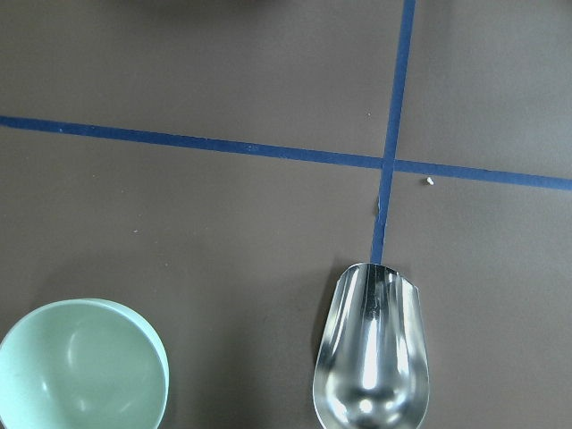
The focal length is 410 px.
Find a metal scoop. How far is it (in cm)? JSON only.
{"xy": [371, 358], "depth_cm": 35.2}
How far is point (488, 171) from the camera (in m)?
0.37
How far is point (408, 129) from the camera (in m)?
0.36
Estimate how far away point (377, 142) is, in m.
0.36
